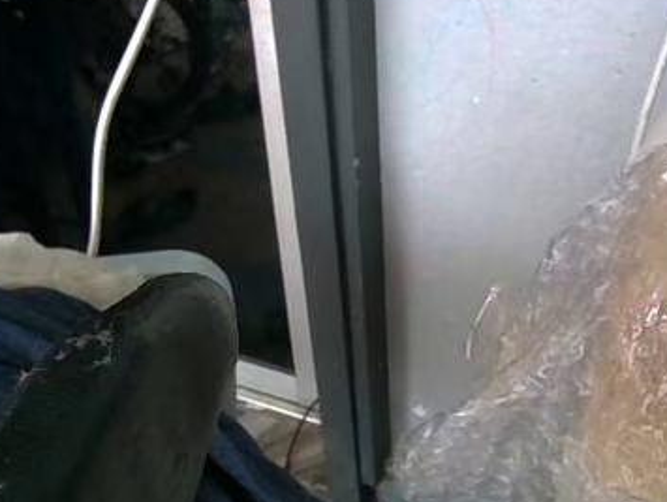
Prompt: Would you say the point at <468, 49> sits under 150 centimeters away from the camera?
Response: Yep

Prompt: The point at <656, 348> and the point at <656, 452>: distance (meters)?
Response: About 0.021 meters

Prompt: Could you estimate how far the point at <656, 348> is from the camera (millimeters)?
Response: About 138 millimeters

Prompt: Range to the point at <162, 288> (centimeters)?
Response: About 9.1 centimeters

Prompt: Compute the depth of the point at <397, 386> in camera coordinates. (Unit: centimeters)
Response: About 94.7 centimeters

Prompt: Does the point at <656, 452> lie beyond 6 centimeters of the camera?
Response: Yep

